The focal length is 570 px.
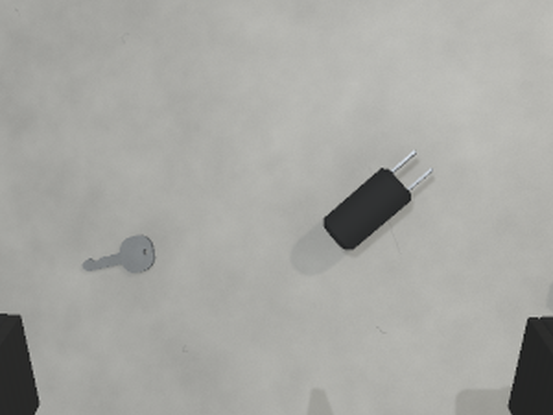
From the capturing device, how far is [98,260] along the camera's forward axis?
0.36 meters

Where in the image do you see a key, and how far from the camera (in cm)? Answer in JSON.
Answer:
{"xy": [128, 257], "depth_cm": 35.6}

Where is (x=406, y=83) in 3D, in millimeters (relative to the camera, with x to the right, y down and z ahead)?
(72, -68, 316)

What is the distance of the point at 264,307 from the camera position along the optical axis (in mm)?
334

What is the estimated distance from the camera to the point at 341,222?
0.30 metres

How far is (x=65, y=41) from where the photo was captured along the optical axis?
0.38 m

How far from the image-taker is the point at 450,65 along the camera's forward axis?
12.20 inches

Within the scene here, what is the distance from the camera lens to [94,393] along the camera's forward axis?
1.189ft

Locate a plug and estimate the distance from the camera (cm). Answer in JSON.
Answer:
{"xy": [369, 207], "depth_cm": 29.5}

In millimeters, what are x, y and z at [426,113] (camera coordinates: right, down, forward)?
(82, -51, 312)

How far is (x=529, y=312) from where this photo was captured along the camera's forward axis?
11.62 inches

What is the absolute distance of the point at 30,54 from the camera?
1.263 ft
